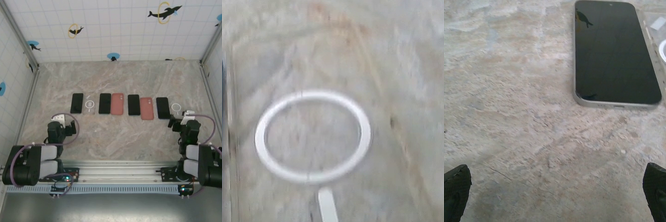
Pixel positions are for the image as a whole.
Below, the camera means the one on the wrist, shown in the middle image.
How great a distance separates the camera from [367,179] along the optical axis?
17.0cm

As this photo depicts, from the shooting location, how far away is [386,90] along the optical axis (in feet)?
0.68

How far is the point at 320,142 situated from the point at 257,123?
0.109 ft

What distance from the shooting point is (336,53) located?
0.23m

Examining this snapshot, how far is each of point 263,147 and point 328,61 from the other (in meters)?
0.07

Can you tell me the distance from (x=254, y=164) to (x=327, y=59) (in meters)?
0.08

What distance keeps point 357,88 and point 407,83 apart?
2.6 centimetres

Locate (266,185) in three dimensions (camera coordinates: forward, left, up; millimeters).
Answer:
(169, 29, -32)

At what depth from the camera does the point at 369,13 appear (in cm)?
25.5

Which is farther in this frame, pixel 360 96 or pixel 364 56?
pixel 364 56

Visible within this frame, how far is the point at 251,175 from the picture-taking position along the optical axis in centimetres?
17.3

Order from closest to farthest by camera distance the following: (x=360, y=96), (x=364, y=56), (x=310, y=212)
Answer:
(x=310, y=212) → (x=360, y=96) → (x=364, y=56)

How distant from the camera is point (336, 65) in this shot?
0.22 m

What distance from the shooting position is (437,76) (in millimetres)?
213

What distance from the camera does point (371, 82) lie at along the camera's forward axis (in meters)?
0.21

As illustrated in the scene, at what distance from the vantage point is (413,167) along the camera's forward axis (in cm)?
17.4

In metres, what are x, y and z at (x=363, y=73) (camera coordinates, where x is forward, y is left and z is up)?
(0.216, -0.016, 0.020)

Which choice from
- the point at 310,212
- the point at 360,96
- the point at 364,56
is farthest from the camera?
the point at 364,56

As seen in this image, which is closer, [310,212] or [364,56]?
[310,212]

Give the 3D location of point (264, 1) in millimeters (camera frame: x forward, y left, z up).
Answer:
(271, 48, 76)

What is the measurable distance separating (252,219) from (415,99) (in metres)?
0.10

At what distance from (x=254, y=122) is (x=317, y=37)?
74mm
